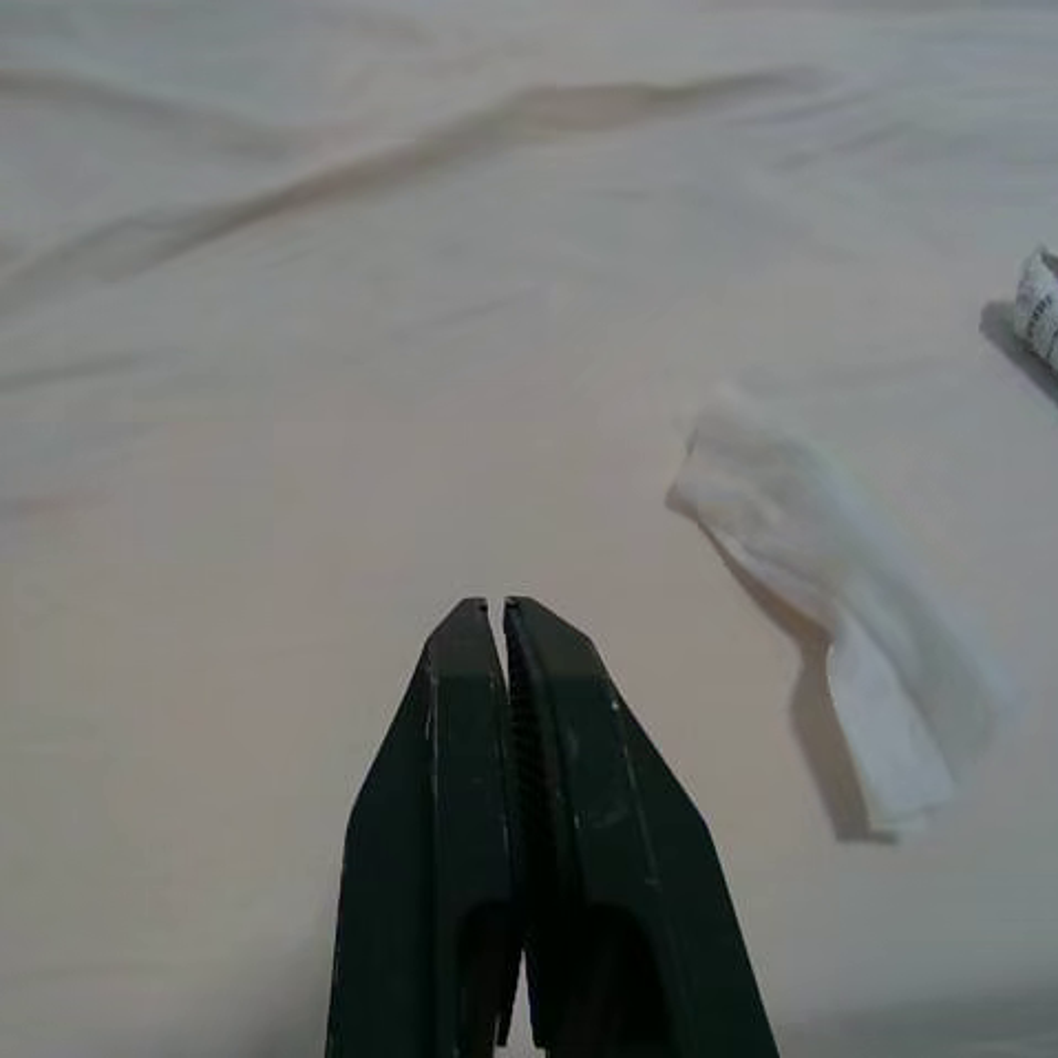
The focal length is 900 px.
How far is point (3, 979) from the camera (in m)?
0.171
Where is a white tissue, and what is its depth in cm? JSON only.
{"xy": [917, 694], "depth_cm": 17.2}
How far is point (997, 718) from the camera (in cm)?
17.0
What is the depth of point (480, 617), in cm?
10.2
